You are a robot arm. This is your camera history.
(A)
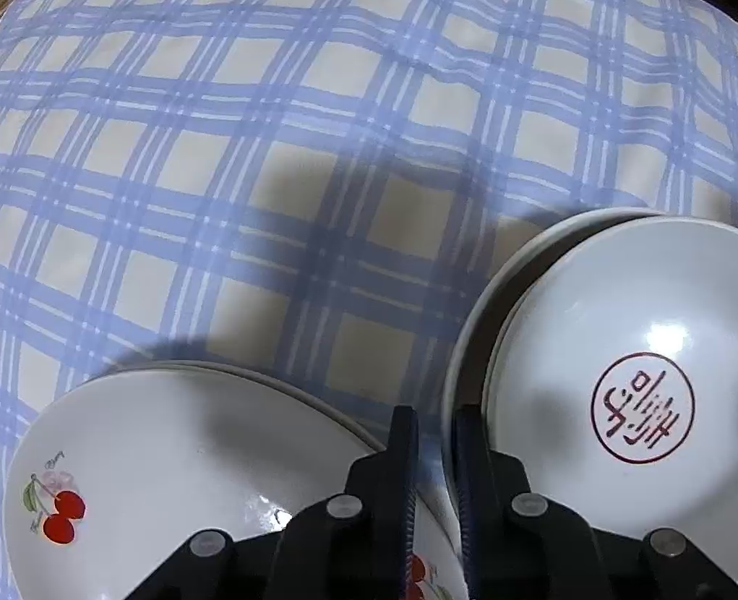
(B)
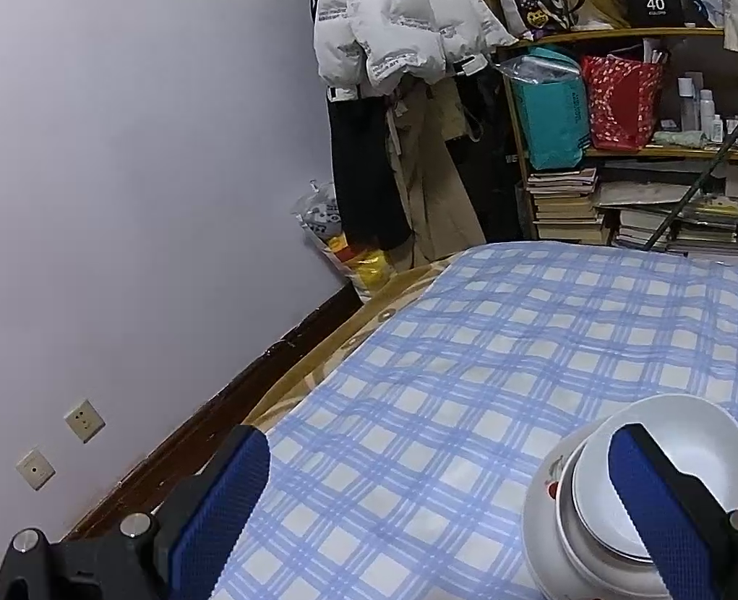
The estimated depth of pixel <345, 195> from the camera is 125 cm.
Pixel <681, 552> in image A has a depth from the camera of 5 cm.
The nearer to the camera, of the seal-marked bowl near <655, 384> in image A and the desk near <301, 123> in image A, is the seal-marked bowl.
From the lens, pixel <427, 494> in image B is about 36 cm away.
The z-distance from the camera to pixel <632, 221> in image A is 11 cm.
